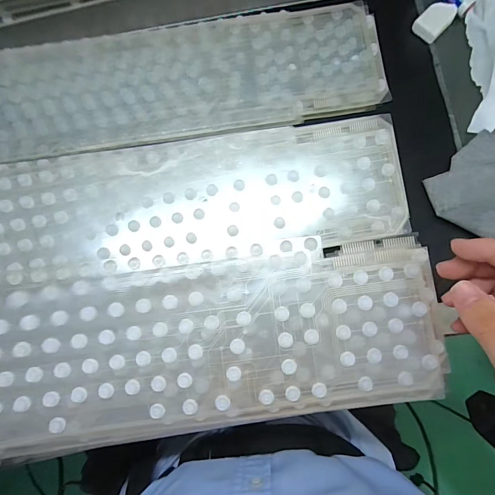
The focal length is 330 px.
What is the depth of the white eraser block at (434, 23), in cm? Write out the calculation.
Endpoints: (452, 3), (419, 38)
True size ~ 4.6 cm
Size in pixels = sqrt((452 - 419)**2 + (38 - 3)**2) = 48 px
Depth = focal length * true size / size in pixels = 330 * 4.6 / 48 = 31.6 cm
